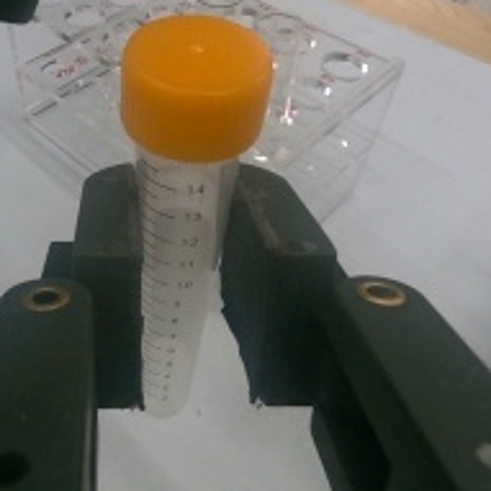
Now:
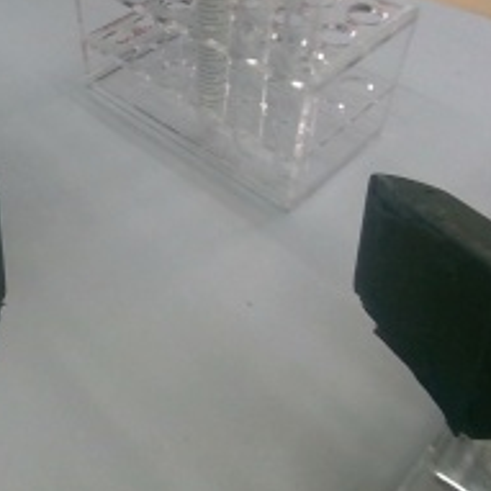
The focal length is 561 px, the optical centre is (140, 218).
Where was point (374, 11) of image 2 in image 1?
[351, 60]
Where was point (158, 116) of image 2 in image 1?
[103, 162]
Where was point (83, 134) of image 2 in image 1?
[15, 181]
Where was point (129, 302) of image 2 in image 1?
hidden
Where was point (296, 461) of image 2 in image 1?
out of view
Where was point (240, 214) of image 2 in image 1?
hidden
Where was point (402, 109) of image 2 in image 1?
[377, 161]
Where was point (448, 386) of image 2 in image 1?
on the gripper
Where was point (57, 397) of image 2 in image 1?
out of view
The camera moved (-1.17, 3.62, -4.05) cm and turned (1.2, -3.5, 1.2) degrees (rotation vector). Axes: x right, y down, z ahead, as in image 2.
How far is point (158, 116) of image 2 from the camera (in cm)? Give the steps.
Match in image 1: (103, 162)
Lens distortion: small
Without the rotation = (103, 162) rotated by (-1.2, 3.5, -1.2) degrees = (136, 174)
Shift in y = 174 - 116 = 58 px
Pixels from centre = 174 - 218 = -44 px
Depth = (focal length * move down - pixels from centre * move ahead) / shift = (561 * 3.62 - (-44) * (-4.05)) / 58 = (2030.82 - 178.2) / 58 = 1852.62 / 58 = 31.9 cm
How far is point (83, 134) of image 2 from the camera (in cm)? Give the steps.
Match in image 1: (15, 181)
Lens distortion: small
Without the rotation = (15, 181) rotated by (-1.2, 3.5, -1.2) degrees = (50, 195)
Shift in y = 195 - 134 = 61 px
Pixels from centre = 195 - 218 = -23 px
Depth = (focal length * move down - pixels from centre * move ahead) / shift = (561 * 3.62 - (-23) * (-4.05)) / 61 = (2030.82 - 93.15) / 61 = 1937.67 / 61 = 31.8 cm
